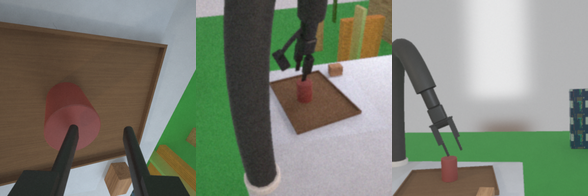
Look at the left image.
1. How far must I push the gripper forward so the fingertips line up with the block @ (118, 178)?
~8.4 centimetres
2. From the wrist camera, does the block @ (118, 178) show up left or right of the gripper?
right
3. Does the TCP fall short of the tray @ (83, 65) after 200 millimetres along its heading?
no
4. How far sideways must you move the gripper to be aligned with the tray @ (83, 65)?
2.7 centimetres left
